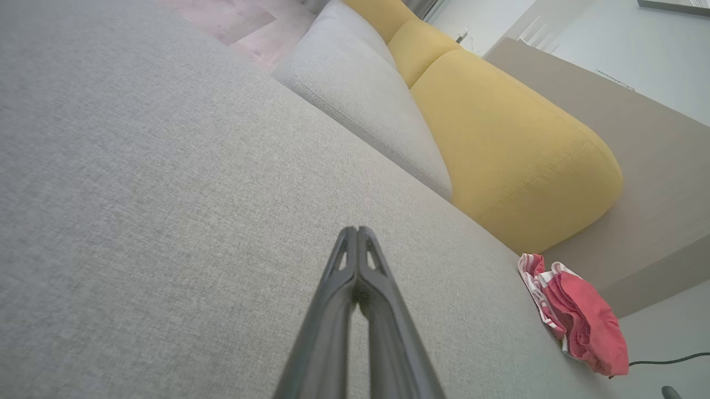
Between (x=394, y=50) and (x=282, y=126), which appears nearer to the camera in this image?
(x=282, y=126)

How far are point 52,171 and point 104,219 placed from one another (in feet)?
0.129

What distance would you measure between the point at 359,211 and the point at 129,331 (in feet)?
0.669

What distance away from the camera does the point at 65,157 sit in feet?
0.485

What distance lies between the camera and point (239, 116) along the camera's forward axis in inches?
10.53

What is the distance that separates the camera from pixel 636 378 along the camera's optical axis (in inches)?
28.21

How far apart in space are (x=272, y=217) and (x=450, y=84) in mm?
1244

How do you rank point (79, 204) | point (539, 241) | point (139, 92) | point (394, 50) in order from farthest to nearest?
point (394, 50)
point (539, 241)
point (139, 92)
point (79, 204)

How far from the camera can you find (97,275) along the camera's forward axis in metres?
0.128

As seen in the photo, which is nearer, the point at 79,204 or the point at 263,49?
the point at 79,204

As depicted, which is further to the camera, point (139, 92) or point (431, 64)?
point (431, 64)

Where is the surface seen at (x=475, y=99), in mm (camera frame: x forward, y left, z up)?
(993, -447, 414)

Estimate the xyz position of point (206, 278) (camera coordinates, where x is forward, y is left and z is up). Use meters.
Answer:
(0.158, 0.087, -0.039)

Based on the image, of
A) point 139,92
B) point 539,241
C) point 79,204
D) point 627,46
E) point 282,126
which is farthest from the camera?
point 627,46

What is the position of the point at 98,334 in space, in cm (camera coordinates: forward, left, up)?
(11.7, 11.6, -5.6)

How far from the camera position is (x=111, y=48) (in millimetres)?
226

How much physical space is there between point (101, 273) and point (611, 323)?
2.218ft

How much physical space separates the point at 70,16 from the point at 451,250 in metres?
0.471

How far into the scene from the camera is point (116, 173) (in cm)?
16.0

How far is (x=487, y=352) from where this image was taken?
10.94 inches

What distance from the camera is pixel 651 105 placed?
2.550 ft

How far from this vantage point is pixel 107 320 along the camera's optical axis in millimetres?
122

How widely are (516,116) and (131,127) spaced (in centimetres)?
90.5
